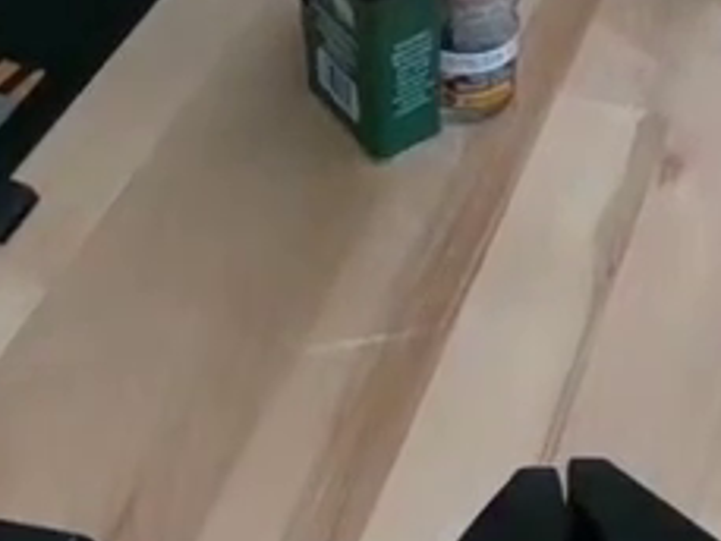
farther from viewpoint pixel (x=467, y=218) vs pixel (x=480, y=438): pixel (x=467, y=218)
depth order pixel (x=373, y=457) vs pixel (x=136, y=117) - farther: pixel (x=136, y=117)
pixel (x=322, y=99) camera distance: 0.426m
pixel (x=322, y=99) to pixel (x=373, y=457) straight line: 0.166m
pixel (x=448, y=237) z distance from camera: 0.377m
depth at pixel (x=376, y=80): 0.378m
